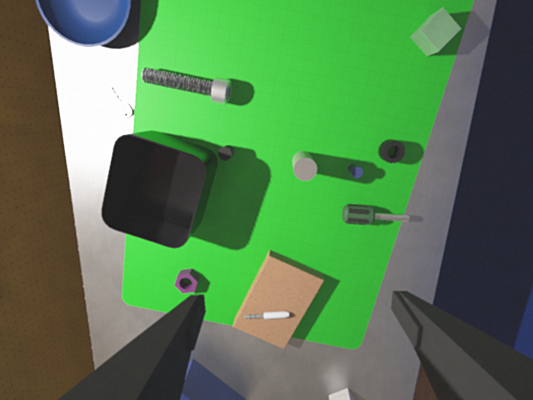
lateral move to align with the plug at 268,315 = Left 1.2cm
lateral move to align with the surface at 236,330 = Left 6.4cm
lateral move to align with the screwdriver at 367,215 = Right 12.0cm
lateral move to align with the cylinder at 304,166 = Right 2.9cm
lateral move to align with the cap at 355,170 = Right 9.9cm
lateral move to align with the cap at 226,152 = Left 6.8cm
